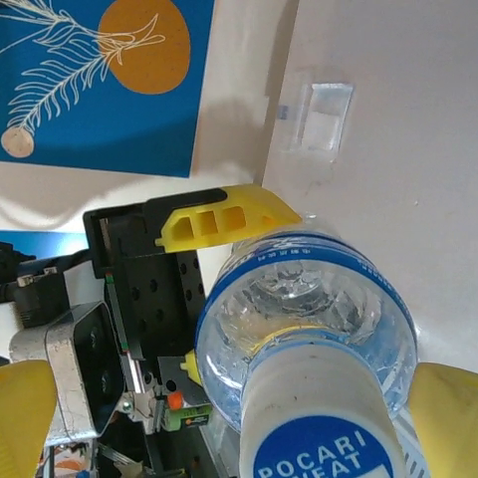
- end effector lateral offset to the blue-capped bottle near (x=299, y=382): Right by 1.4 centimetres.
